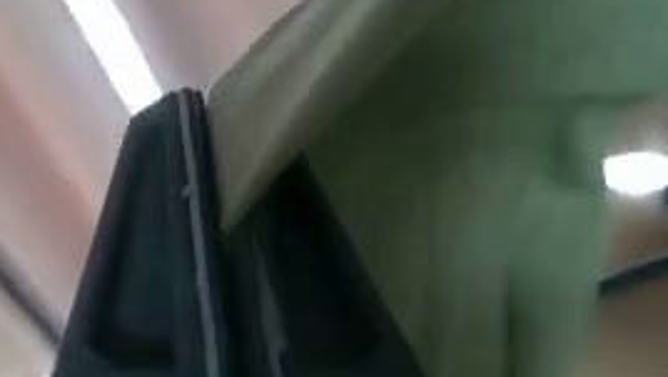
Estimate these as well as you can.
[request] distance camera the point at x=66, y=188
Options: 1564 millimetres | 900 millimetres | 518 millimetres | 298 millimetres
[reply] 900 millimetres
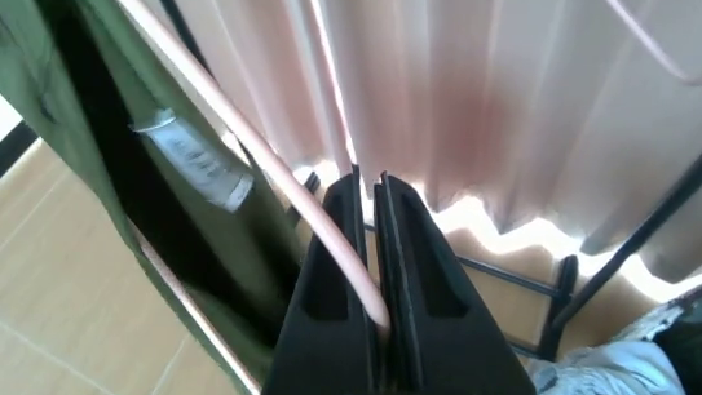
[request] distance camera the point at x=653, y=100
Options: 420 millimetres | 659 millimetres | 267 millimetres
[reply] 659 millimetres
